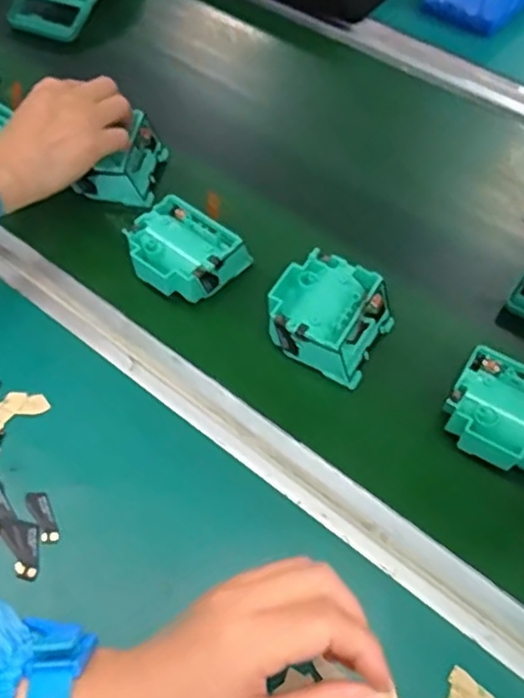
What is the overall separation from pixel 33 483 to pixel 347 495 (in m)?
0.20

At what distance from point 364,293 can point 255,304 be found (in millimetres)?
96

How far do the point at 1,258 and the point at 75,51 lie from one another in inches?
11.43

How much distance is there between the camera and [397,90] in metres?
0.71

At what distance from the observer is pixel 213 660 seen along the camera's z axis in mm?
271

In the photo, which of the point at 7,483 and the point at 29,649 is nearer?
the point at 29,649

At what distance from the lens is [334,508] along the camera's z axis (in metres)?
0.42

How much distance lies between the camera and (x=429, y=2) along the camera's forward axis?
75.7cm

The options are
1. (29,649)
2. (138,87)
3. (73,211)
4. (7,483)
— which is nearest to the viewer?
(29,649)

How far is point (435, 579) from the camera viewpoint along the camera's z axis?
1.293 feet

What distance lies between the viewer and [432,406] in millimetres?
470

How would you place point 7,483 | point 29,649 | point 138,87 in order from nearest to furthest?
point 29,649
point 7,483
point 138,87

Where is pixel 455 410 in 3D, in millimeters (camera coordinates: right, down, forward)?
(121, 40, 425)

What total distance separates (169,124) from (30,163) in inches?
9.66

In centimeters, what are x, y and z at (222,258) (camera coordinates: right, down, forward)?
(-2.9, -6.6, 49.2)

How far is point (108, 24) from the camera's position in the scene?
2.368 feet

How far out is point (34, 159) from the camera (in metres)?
0.48

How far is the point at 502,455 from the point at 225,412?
17.8cm

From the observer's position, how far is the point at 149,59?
0.71m

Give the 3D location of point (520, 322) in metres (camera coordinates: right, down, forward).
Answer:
(0.194, -0.018, 0.519)

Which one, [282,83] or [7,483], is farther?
[282,83]

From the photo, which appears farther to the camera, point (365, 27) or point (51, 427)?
point (365, 27)

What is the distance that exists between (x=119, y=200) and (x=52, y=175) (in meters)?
0.09
